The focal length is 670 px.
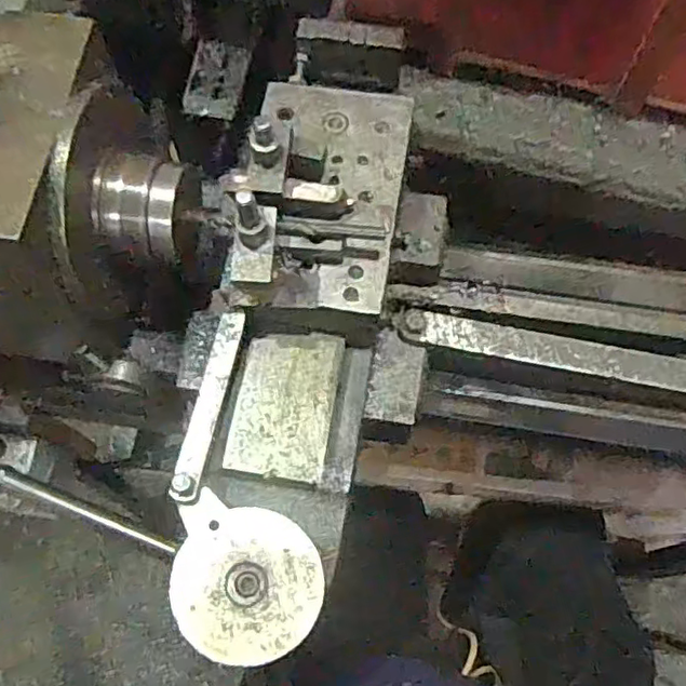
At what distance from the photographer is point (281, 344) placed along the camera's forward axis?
1.622 ft

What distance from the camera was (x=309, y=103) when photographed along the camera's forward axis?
53.0 cm

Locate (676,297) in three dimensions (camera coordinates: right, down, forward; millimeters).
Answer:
(265, -30, 549)

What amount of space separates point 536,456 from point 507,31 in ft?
1.227

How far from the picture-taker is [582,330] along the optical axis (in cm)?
55.7

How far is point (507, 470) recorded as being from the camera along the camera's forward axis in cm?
62.9

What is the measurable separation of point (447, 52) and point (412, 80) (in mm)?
38

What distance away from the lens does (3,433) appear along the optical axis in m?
0.679

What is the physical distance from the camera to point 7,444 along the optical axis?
684mm

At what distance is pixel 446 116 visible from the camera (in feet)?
2.141

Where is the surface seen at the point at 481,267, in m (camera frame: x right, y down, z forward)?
(0.112, -0.056, 0.561)

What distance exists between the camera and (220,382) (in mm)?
466

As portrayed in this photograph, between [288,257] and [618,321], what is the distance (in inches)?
10.82

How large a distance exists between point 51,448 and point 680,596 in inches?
45.62

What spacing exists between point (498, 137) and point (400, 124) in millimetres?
150

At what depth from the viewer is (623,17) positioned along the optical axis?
58.0 cm

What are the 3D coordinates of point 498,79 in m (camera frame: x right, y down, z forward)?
(0.140, -0.232, 0.648)
